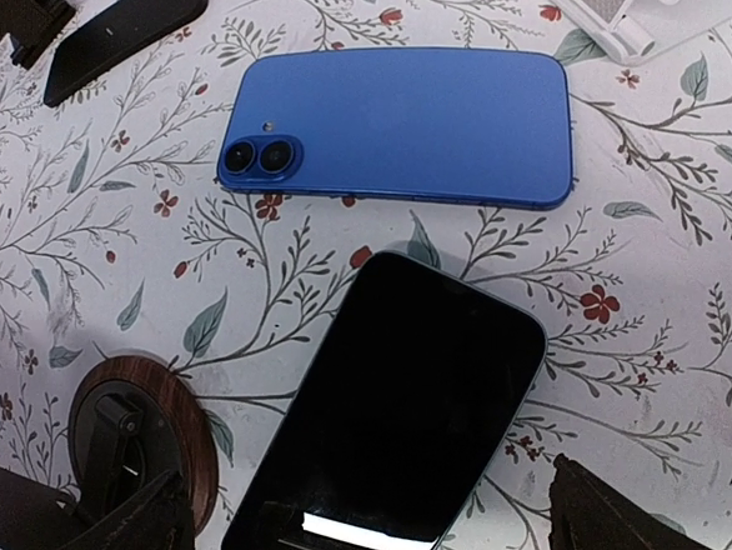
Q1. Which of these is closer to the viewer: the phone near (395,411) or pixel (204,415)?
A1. Closer: the phone near (395,411)

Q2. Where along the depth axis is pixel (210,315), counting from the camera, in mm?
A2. Maybe 170 millimetres.

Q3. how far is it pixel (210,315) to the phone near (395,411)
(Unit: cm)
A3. Close to 8.7 centimetres.

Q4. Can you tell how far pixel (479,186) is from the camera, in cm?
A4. Approximately 14.9 centimetres.

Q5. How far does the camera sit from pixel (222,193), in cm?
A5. That's 18.1 centimetres.

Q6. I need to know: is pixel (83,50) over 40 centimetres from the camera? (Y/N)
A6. N.

